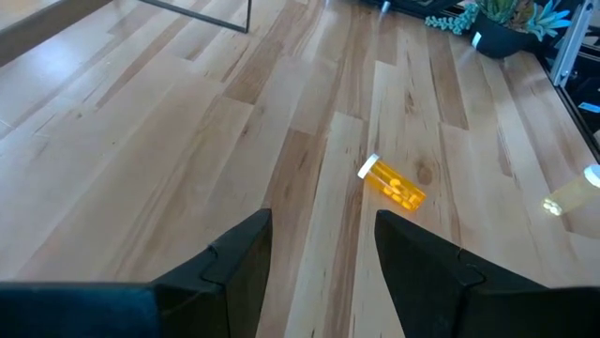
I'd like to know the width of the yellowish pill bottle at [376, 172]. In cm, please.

2.3 centimetres.

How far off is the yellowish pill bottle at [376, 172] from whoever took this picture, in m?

0.296 metres.

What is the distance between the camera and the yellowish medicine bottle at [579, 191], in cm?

29.8 centimetres.

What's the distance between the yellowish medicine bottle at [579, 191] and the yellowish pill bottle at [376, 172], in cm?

20.4 centimetres.

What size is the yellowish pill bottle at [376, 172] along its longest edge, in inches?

2.6 inches.

